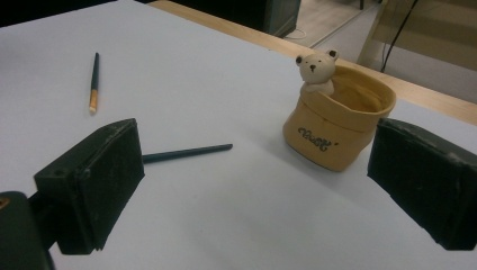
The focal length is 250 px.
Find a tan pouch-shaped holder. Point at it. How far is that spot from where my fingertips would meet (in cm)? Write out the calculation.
Where the fingertips would meet: pixel (257, 153), depth ≈ 11.2 cm
Tan pouch-shaped holder: pixel (332, 120), depth ≈ 20.6 cm
Forward = object depth - fingertip depth = 20.6 - 11.2 = 9.4 cm
Right of the fingertips ≈ 7.1 cm
Down from the fingertips ≈ -2.1 cm
Distance = √(forward² + right² + down²) = √(9.4² + 7.1² + (-2.1)²) = 12.0 cm
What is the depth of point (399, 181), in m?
0.079
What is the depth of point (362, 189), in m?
0.229
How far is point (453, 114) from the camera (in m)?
0.348
